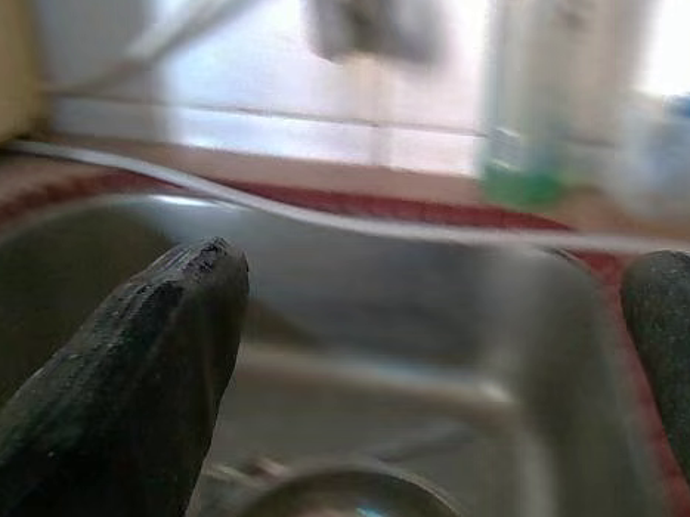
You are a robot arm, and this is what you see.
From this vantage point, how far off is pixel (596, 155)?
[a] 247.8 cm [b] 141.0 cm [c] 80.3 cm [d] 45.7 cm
d
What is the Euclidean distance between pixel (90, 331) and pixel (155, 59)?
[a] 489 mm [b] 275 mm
a
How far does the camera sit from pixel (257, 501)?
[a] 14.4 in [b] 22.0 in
a
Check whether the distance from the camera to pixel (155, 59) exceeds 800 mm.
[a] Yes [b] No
b
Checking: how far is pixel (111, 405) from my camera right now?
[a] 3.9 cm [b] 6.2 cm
b
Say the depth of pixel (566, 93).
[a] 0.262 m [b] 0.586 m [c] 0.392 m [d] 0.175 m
c
